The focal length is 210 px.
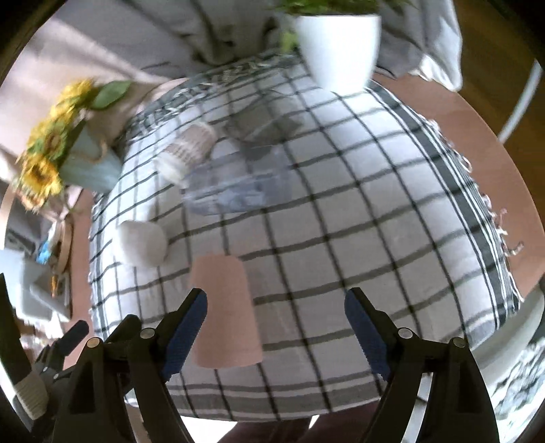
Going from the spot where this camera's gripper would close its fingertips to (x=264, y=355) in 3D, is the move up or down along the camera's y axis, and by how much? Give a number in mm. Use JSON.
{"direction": "down", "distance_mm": 98}

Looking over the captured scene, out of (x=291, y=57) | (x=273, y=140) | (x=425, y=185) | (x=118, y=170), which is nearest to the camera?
(x=425, y=185)

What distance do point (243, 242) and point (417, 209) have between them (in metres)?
0.216

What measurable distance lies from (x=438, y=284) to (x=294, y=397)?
203mm

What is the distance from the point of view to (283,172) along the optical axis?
209mm

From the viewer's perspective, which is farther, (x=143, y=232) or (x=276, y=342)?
(x=143, y=232)

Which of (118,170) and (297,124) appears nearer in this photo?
(297,124)

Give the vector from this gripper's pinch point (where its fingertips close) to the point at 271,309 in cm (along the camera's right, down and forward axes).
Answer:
(-0.6, 4.6, 9.1)

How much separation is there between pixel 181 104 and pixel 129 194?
0.234 meters

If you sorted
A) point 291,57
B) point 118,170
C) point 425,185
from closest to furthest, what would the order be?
point 425,185, point 291,57, point 118,170

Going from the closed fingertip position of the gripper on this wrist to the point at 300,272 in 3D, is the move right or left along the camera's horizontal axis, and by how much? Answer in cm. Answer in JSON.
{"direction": "right", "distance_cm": 2.7}

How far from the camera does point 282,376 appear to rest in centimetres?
19.3

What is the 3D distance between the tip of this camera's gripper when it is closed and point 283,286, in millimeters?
98

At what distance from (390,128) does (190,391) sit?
1.534ft

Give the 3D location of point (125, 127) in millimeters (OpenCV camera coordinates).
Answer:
(-387, -275, 386)

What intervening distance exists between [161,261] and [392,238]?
0.979 ft

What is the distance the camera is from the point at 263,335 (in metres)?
0.213

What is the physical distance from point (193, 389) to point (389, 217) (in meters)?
0.330

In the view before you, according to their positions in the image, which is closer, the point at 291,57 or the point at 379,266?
the point at 379,266

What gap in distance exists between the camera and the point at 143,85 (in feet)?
1.100

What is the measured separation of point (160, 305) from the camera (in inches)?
10.13

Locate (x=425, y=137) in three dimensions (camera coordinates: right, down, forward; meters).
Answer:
(0.221, -0.142, 0.226)

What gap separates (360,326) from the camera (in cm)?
8.6

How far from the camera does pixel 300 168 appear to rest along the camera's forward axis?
0.264 meters

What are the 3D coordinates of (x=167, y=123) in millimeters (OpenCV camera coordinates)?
(-250, -255, 391)

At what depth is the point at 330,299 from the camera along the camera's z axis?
208 mm

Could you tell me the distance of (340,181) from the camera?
9.62 inches
